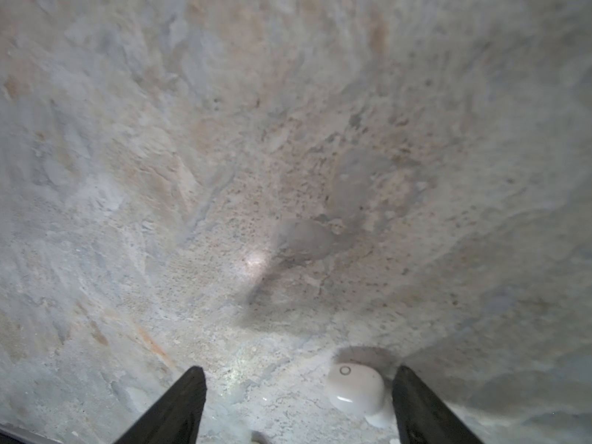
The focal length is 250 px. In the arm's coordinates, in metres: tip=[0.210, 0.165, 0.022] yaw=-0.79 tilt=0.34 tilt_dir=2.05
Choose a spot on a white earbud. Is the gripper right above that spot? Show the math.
White earbud: pixel (357, 388)
Spot straight below the gripper: (300, 355)
Error right in the picture ~ 0.025 m
Error up in the picture ~ -0.001 m
Picture right, in the arm's axes = (cos(yaw), sin(yaw)) = (cos(-0.79), sin(-0.79)) = (0.704, -0.710)
Picture up, in the arm's axes = (-sin(yaw), cos(yaw)) = (0.710, 0.704)
Move = error right * picture right + error up * picture up = 0.025 * (0.704, -0.710) + (-0.001) * (0.710, 0.704) = (0.017, -0.018) m
New position = tip + move = (0.210, 0.165) + (0.017, -0.018) = (0.227, 0.147) m
Length of the move = sqrt(0.017**2 + (-0.018)**2) = 0.025 m
Lined up (within 0.02 m)? 0.025 >= 0.02, so no
